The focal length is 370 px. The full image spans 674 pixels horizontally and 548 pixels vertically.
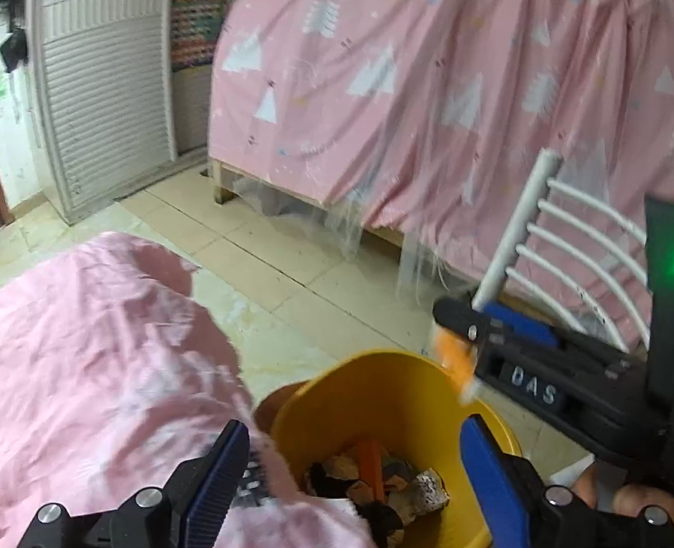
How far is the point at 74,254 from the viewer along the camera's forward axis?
0.274 m

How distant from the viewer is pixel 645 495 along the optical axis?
89mm

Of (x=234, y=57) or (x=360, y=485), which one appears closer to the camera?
(x=360, y=485)

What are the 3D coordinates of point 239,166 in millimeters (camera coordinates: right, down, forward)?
(-436, -496, 1573)

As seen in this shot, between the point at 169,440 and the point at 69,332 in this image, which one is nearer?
the point at 169,440

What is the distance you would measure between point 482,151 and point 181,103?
1.767m

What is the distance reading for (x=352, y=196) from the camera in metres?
1.315

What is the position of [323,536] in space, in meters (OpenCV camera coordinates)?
(-0.008, 0.130, 0.149)

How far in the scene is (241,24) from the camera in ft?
4.200

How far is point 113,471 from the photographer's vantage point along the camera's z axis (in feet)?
0.459

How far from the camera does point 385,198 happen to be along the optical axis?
1.243 meters

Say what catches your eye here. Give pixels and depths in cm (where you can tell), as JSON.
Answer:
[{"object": "pink curtain", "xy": [470, 75], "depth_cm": 100.4}, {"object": "pink crumpled cloth", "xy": [52, 403], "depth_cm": 17.3}, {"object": "yellow bucket", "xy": [380, 365], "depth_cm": 38.3}, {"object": "white metal chair", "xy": [549, 237], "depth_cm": 41.4}, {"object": "blurred orange wrapper", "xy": [455, 362]}]

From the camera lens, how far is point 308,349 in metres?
1.178

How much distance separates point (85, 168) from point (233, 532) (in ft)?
6.824

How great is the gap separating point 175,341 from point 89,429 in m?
0.089

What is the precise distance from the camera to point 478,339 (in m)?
0.162

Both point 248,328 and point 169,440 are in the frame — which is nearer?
point 169,440

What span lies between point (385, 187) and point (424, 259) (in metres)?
0.284
